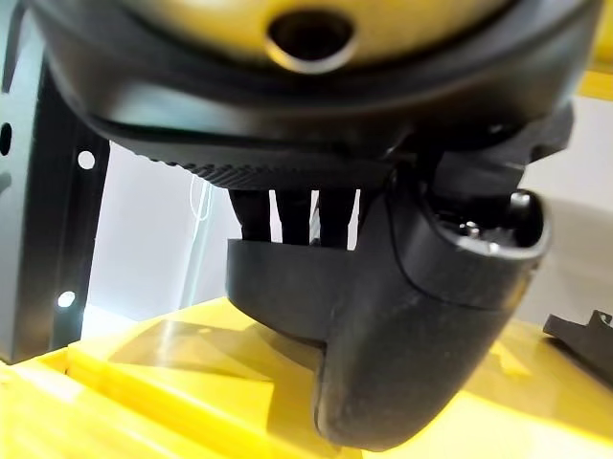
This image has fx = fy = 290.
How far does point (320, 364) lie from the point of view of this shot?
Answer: 3.8 inches
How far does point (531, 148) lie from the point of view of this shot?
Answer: 2.4 inches
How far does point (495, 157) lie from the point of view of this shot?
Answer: 2.4 inches
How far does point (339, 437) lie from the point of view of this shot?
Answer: 3.5 inches
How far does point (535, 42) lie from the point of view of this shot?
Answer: 1.8 inches
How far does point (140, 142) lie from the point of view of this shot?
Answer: 2.4 inches
